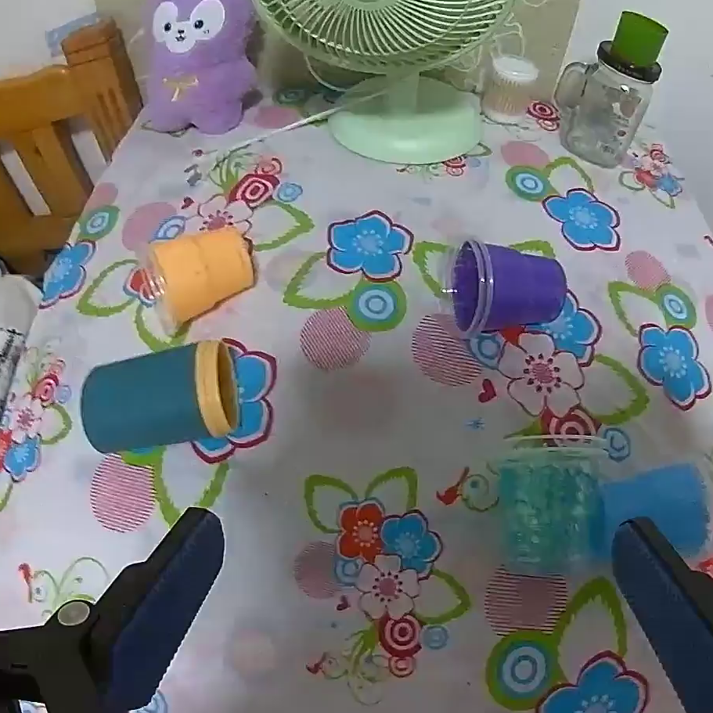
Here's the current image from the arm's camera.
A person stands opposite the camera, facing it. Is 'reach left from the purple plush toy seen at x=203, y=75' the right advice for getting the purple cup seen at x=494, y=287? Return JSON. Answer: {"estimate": "yes"}
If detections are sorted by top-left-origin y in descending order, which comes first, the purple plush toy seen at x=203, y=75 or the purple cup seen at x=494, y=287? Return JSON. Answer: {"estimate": "the purple cup"}
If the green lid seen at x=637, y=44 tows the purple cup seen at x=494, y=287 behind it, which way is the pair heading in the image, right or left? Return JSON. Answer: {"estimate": "right"}
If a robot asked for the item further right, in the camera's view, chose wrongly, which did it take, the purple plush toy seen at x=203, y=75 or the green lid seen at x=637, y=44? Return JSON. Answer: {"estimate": "the purple plush toy"}
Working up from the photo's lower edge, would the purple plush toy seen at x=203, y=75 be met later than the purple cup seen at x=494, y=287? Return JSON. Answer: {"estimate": "yes"}
